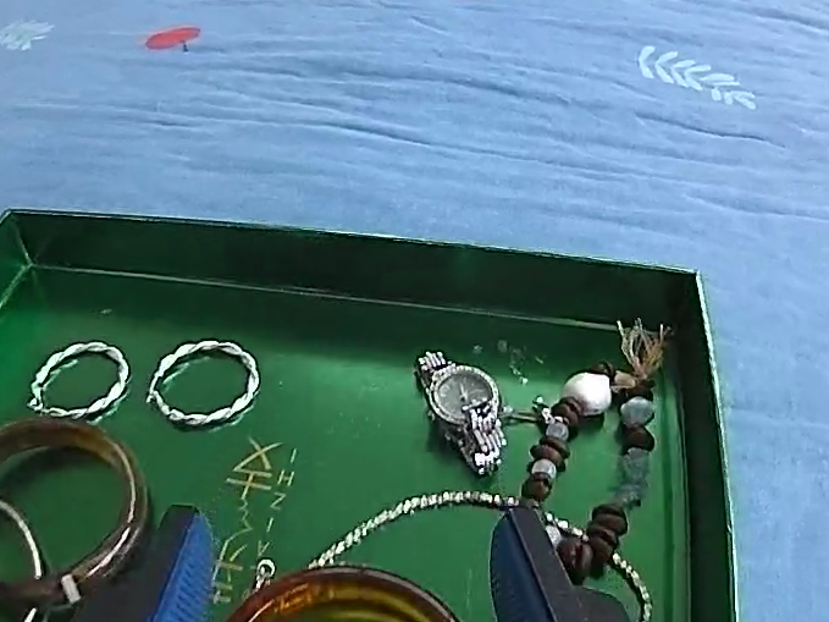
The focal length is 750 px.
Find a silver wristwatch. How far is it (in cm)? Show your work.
Pixel: (463, 418)
Edge pixels: (449, 358), (486, 475)
Size in the image = √((486 - 449)² + (475 - 358)²) = 123 px
Actual size ≈ 4.3 cm
Depth = focal length × actual size / size in the image = 750 × 4.3 / 123 = 26.2 cm
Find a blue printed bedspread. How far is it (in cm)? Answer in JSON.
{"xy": [457, 82], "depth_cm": 45.7}
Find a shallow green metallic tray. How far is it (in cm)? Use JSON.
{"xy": [335, 259], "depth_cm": 29.7}
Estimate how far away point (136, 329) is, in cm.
30.4
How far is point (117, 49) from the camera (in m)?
0.544
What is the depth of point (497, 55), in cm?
48.8
